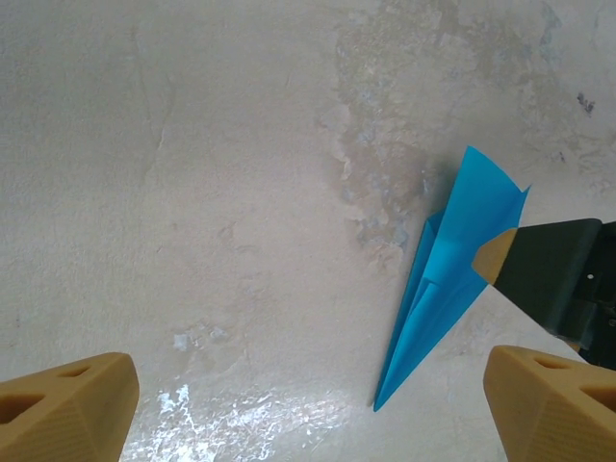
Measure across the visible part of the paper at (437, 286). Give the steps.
Actual size ≈ 20.0 cm
Edge pixels: (373, 408), (500, 169)
Size in pixels = √((500 − 373)² + (408 − 169)²) = 271 px
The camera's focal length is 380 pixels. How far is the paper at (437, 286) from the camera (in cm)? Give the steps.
Distance = focal length × actual size ÷ size in pixels = 380 × 20.0 ÷ 271 = 28.0 cm
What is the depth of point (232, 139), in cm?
21.3
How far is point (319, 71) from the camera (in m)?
0.239
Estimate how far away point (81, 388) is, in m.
0.074
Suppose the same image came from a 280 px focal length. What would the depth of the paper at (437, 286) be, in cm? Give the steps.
Distance = focal length × actual size ÷ size in pixels = 280 × 20.0 ÷ 271 = 20.7 cm
